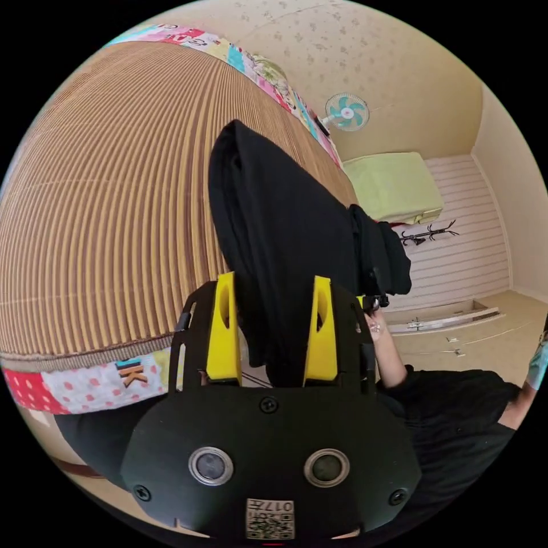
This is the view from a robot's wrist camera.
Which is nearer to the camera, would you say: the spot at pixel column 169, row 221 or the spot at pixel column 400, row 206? the spot at pixel column 169, row 221
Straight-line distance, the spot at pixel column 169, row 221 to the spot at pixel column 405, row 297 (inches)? approximately 113.7 inches
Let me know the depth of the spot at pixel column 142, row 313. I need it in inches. approximately 4.2 inches
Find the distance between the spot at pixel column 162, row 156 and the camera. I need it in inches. approximately 5.1 inches
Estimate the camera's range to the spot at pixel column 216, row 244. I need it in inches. approximately 7.1 inches
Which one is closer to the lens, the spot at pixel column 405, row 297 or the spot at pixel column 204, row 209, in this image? the spot at pixel column 204, row 209
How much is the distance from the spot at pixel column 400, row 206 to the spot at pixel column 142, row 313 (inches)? approximately 97.1 inches
